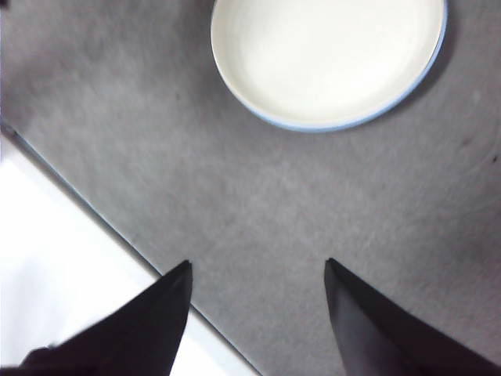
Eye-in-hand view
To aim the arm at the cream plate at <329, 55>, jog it 0.067 m right and 0.067 m up.
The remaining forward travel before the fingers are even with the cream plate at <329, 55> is 0.247 m.
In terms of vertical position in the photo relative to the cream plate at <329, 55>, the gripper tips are further down.
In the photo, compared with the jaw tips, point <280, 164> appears higher.
